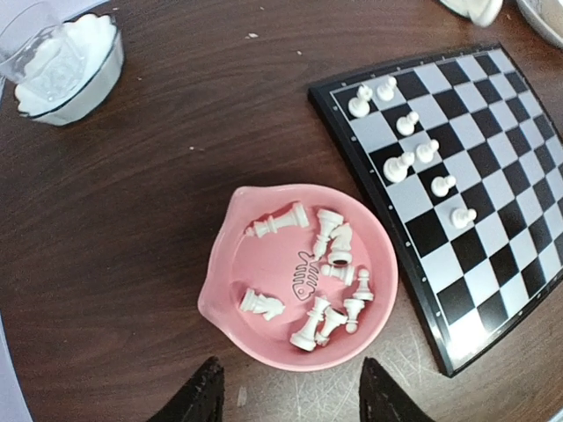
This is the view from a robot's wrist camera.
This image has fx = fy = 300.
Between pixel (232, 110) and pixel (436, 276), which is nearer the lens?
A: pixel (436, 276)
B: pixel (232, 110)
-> A
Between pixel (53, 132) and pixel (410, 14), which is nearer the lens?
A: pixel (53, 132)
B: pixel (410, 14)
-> A
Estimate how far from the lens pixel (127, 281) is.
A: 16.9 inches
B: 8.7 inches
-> B
